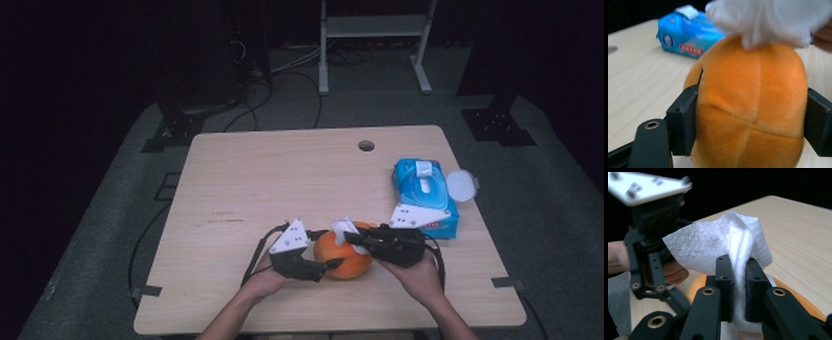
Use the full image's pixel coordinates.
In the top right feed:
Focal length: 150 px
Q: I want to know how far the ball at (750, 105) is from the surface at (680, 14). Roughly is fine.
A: 34 centimetres.
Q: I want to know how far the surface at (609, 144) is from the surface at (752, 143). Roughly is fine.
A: 20 centimetres.
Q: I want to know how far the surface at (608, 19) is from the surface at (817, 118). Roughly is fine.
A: 240 centimetres.
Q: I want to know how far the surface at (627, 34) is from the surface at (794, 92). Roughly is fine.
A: 53 centimetres.
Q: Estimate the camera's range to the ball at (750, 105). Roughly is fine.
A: 7 centimetres.
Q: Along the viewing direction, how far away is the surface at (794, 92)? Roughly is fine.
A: 7 centimetres.
